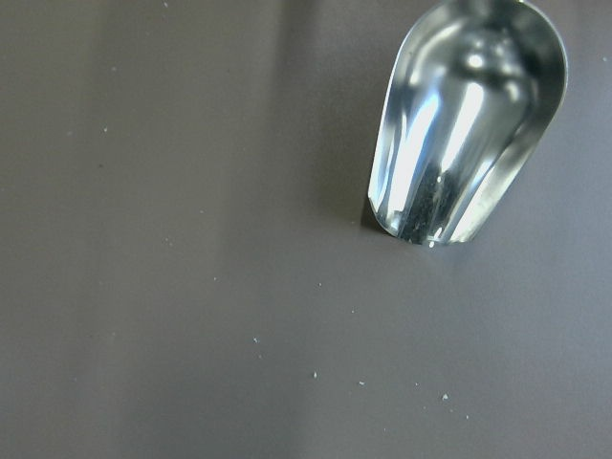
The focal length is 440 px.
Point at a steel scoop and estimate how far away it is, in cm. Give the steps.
Pixel: (476, 90)
Edges: (386, 94), (536, 144)
Apparent span = sqrt((536 - 386)^2 + (144 - 94)^2) = 158 px
Actual span: about 9.3 cm
Depth = focal length * actual span / apparent span = 440 * 9.3 / 158 = 25.9 cm
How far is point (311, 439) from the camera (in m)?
0.270
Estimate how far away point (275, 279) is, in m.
0.281
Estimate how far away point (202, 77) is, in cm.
29.7
